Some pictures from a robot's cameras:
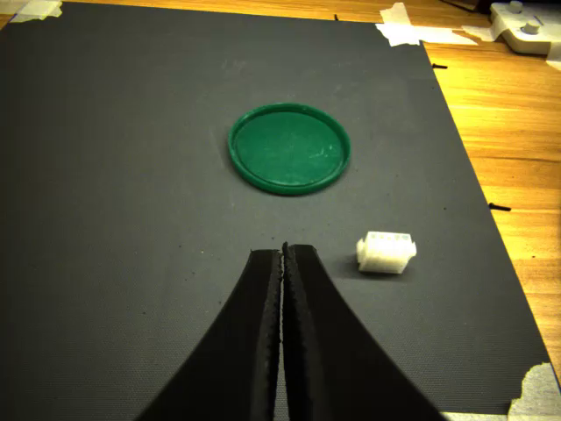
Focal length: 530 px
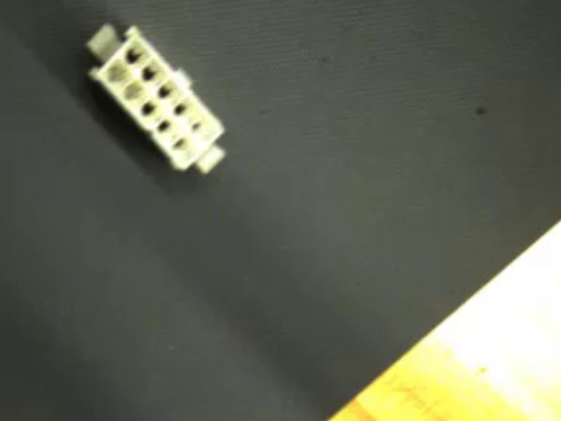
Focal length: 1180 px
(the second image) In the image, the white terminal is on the left.
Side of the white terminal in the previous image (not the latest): right.
